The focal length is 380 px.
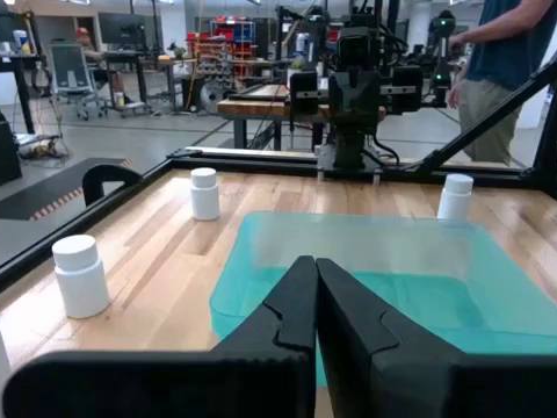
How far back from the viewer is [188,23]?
4556 mm

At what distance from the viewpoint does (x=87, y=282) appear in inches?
13.67

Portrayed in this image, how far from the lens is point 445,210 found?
21.45 inches

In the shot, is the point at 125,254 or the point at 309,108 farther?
the point at 309,108

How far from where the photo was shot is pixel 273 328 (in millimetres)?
66

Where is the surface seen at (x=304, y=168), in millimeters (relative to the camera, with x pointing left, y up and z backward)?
(-53, 81, -760)

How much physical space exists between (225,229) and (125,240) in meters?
0.13

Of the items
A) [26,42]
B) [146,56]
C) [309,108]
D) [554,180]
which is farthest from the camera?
[146,56]

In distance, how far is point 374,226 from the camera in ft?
1.38

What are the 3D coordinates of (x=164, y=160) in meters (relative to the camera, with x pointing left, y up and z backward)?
(0.238, 0.100, -0.787)

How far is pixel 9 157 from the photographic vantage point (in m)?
3.35

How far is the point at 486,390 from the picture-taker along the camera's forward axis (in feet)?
0.11

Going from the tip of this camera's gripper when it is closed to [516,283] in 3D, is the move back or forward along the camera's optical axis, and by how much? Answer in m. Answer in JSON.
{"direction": "forward", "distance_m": 0.208}

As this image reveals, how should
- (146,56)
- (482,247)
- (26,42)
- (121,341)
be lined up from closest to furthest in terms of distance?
(121,341) → (482,247) → (26,42) → (146,56)

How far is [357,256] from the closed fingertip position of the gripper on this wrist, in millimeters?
338

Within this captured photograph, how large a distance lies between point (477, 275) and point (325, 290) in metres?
0.38

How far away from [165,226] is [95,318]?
0.683 feet

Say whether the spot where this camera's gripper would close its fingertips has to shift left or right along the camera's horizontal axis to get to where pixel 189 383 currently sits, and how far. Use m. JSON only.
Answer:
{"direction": "left", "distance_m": 0.020}

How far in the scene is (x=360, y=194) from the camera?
67.0 cm

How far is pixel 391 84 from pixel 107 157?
11.500 feet

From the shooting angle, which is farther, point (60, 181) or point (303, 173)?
point (60, 181)

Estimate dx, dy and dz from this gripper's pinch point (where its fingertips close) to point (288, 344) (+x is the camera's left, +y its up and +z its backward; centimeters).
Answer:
(1.0, -0.2, 5.0)

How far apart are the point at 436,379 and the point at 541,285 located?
1.521 feet

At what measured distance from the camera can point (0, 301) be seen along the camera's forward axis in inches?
14.20

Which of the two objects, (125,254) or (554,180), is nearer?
(125,254)

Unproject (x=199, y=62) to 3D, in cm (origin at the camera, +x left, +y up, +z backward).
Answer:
(93.1, 172.0, -441.6)

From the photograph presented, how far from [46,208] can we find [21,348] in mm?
2888
